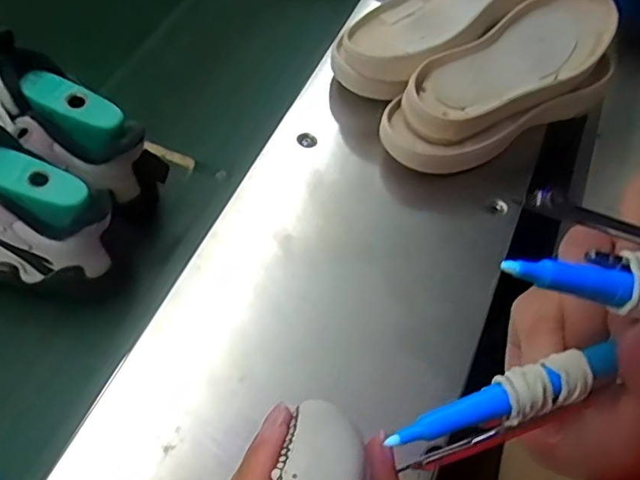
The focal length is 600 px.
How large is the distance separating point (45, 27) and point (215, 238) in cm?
32.0

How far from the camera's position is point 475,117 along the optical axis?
1.677ft

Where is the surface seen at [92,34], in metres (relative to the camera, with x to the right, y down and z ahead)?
(-0.232, -0.207, 0.639)

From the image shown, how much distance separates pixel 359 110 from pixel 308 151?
3.29 inches

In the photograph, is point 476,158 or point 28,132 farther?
point 476,158

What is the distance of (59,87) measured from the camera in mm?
449

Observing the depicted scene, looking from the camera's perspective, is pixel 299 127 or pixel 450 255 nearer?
pixel 450 255

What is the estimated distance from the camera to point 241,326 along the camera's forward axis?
44.5 centimetres

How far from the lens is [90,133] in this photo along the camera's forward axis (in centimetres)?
44.8

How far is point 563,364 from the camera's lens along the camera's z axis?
0.171 m

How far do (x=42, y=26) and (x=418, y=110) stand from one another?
1.308ft

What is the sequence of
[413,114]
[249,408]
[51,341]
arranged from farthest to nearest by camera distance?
1. [413,114]
2. [51,341]
3. [249,408]

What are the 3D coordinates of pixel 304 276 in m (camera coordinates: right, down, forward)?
(-0.012, 0.030, 0.473)

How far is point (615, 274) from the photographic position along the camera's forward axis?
155 millimetres

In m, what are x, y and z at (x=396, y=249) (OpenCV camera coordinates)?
(0.065, 0.010, 0.499)

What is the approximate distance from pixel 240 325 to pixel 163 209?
15.6 cm

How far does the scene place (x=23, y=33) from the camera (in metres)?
0.628

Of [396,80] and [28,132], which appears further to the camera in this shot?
[396,80]

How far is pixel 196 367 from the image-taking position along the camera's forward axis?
16.73 inches

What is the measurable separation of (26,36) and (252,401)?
0.455 meters

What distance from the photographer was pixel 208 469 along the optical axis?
38.1 centimetres

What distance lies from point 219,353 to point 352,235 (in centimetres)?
14.9

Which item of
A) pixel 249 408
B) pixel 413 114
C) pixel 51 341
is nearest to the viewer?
pixel 249 408
